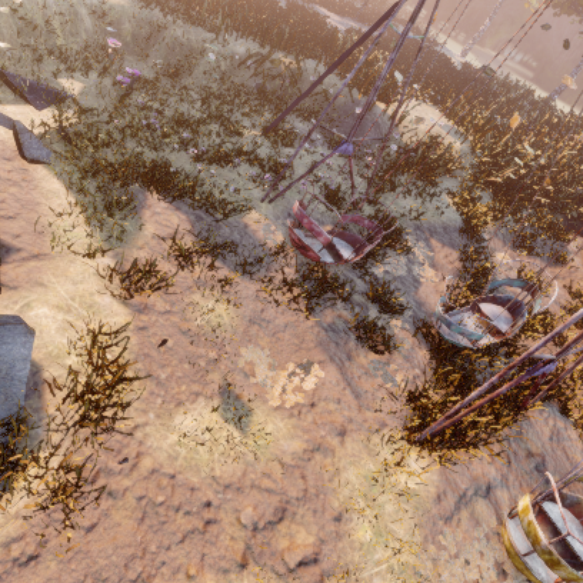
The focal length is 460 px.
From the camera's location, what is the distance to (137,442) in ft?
17.6

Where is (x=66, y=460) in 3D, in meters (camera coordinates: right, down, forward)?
(-2.29, 1.71, 4.63)

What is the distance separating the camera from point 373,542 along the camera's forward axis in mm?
5725

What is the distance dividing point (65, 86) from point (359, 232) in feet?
26.5

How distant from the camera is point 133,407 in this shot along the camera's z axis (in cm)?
572

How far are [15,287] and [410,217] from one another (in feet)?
33.4

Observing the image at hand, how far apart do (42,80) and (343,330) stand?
9.03 meters

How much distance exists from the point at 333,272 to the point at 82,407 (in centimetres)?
584

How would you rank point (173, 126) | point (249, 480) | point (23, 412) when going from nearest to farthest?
point (23, 412) → point (249, 480) → point (173, 126)

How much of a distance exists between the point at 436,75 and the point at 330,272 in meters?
20.9

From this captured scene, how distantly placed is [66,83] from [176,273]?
279 inches

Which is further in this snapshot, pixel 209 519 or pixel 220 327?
pixel 220 327

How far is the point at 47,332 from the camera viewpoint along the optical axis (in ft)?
19.2

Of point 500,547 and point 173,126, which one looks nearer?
point 500,547

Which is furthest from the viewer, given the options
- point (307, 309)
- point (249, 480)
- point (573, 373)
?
point (573, 373)

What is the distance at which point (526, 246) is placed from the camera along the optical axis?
14.8 metres

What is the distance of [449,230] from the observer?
12.9m

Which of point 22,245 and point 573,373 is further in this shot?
point 573,373

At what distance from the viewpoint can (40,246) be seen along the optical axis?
6.81 m

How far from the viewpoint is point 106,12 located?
1338 centimetres

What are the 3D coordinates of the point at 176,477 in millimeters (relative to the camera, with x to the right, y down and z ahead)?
(-1321, 2111, 5272)

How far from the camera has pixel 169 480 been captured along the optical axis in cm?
521

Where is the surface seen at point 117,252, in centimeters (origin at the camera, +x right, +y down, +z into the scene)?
(-288, -66, 740)
